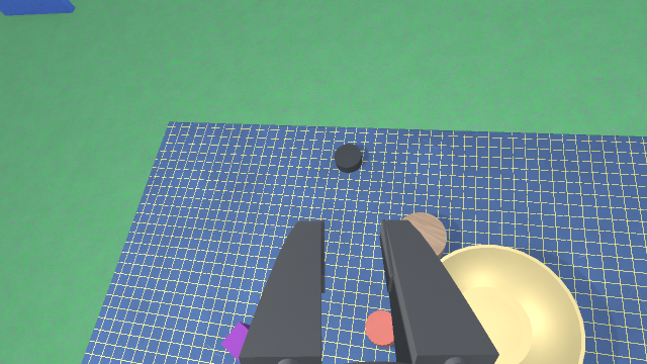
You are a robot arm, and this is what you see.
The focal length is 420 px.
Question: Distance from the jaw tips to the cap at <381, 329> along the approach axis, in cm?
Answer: 10.6

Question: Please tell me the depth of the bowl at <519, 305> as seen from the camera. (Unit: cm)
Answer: 39.4

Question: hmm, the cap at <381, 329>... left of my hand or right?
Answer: right

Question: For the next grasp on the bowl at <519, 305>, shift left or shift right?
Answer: right

